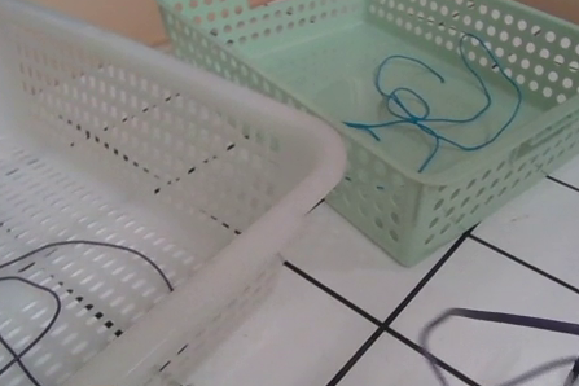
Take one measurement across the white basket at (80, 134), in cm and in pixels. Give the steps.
Real span ~ 18.9 cm
Edge pixels: (24, 363), (156, 52)
Span in pixels = sqrt((156 - 24)**2 + (363 - 52)**2) = 338 px
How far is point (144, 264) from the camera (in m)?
0.32
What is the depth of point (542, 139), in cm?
31.8
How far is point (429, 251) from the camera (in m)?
0.33
